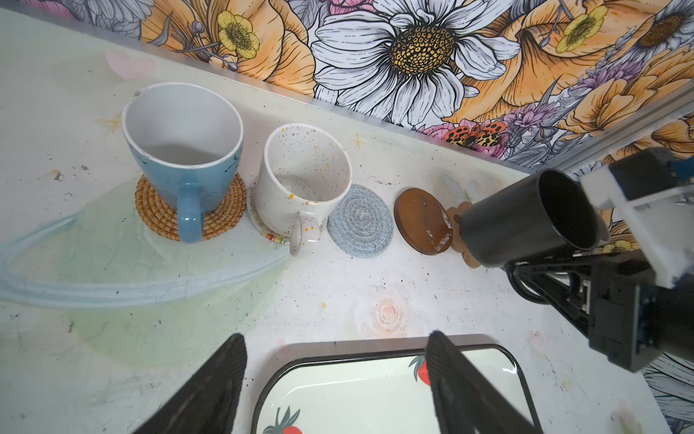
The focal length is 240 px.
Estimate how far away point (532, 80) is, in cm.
46.5
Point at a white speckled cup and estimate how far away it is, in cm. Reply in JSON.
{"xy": [314, 165], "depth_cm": 29.6}
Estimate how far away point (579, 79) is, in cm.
47.1
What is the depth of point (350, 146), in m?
0.42
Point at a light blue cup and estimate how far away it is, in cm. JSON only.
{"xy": [181, 124], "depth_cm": 22.5}
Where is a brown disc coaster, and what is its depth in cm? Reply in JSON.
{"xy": [157, 214], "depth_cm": 25.1}
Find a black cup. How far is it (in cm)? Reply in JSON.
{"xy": [538, 219], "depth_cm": 23.4}
